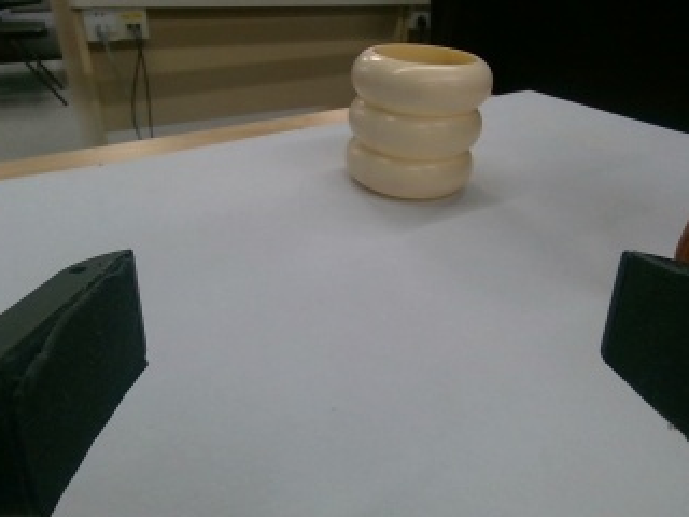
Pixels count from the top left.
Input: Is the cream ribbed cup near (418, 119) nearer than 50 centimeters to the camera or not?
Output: yes
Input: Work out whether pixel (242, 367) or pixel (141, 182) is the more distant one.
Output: pixel (141, 182)
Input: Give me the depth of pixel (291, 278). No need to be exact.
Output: 27 centimeters
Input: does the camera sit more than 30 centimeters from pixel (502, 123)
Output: yes
